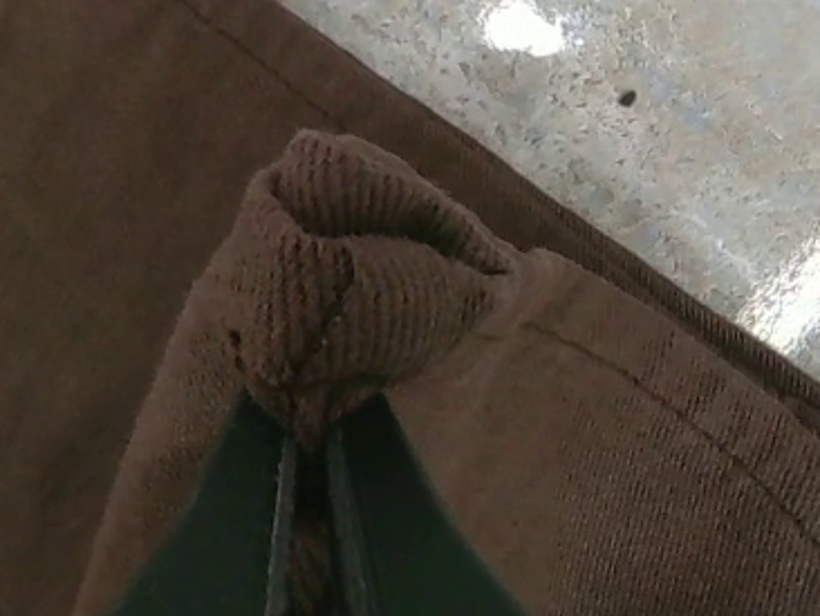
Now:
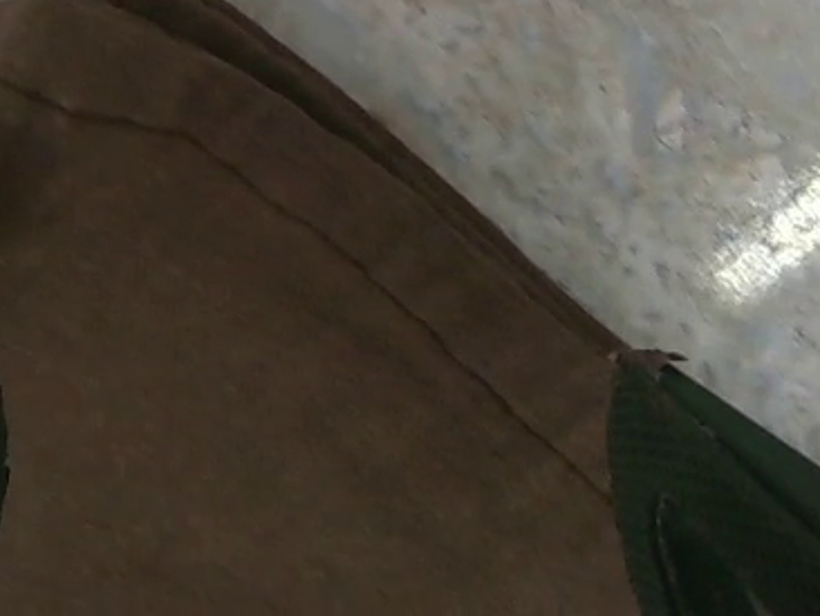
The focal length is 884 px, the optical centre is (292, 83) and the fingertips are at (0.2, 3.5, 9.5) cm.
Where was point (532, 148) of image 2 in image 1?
out of view
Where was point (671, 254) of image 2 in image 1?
[468, 56]
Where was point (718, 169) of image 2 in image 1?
out of view
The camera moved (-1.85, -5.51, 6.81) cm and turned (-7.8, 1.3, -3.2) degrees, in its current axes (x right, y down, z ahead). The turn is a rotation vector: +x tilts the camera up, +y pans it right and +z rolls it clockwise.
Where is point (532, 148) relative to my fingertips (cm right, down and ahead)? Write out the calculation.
Match in image 1: out of view, so can't triangulate
Depth ≈ 12.9 cm
Right of the camera = (x - centre x) × depth / focal length = (532 - 292) × 12.9 / 884 = 3.5 cm
Down from the camera = (y - centre y) × depth / focal length = (148 - 83) × 12.9 / 884 = 0.9 cm
Offset = (right, down, depth) - fingertips = (3.5, 0.9, 12.9) - (0.2, 3.5, 9.5) = (3.3, -2.6, 3.4) cm
Between the fingers? no
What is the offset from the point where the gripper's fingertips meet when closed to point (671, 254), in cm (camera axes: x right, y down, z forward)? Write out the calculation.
Match in image 1: (468, 56)
Lens distortion: small
Without the rotation = (468, 56) rotated by (7.8, -1.3, 3.2) degrees = (454, -56)
Disparity in y = -56 - 254 = -310 px
Pixels from centre = -56 - 83 = -139 px
Depth = (focal length × move down - pixels from centre × move ahead) / disparity = (884 × (-5.51) - (-139) × 6.81) / (-310) = (-4870.84 - (-946.59)) / (-310) = -3924.25 / (-310) = 12.7 cm
Right of the camera = (x - centre x) × depth / focal length = (671 - 292) × 12.7 / 884 = 5.4 cm
Down from the camera = (y - centre y) × depth / focal length = (254 - 83) × 12.7 / 884 = 2.5 cm
Offset = (right, down, depth) - fingertips = (5.4, 2.5, 12.7) - (0.2, 3.5, 9.5) = (5.2, -1.0, 3.2) cm
Between the fingers? no
